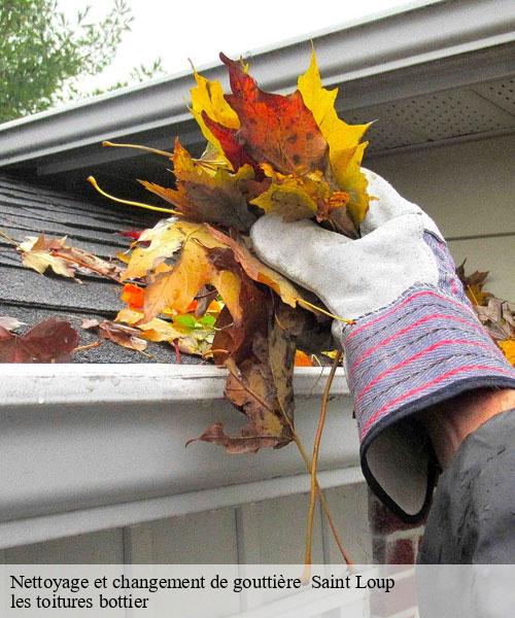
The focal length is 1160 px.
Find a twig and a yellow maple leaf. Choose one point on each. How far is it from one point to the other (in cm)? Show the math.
Twig: at (308, 468), depth ≈ 83.0 cm
Yellow maple leaf: at (337, 140), depth ≈ 82.5 cm
Offset in the image plane ≈ 23.4 cm
Depth offset = 83.0 - 82.5 = 0.5 cm
Straight-line distance = √(offset in the image plane² + depth offset²) = √(23.4² + 0.5²) = 23.4 cm
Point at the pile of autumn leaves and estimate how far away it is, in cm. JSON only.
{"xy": [217, 231], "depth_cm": 82.4}
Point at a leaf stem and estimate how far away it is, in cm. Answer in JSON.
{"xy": [314, 473], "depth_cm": 80.5}
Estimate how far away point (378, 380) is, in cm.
74.2
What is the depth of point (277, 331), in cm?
82.6
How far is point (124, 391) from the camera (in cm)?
77.4
